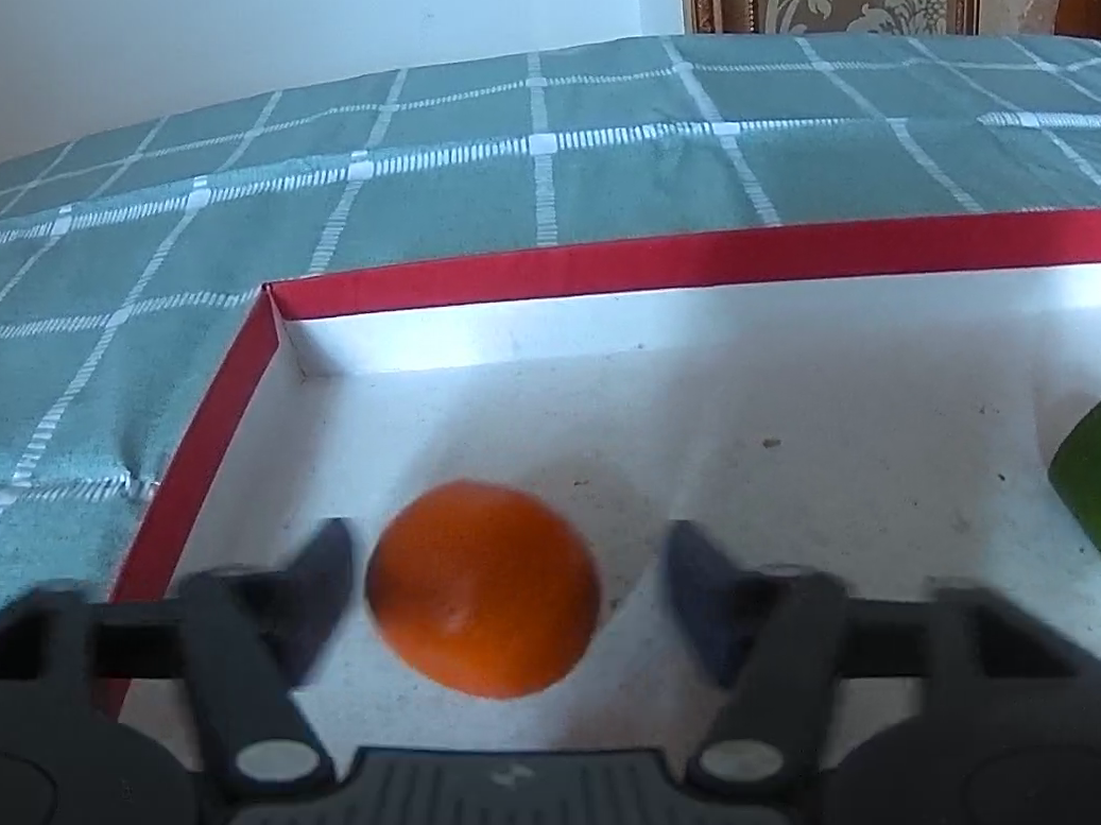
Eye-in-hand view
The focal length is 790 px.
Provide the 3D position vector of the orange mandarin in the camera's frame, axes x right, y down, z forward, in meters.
(-0.004, 0.041, 0.119)
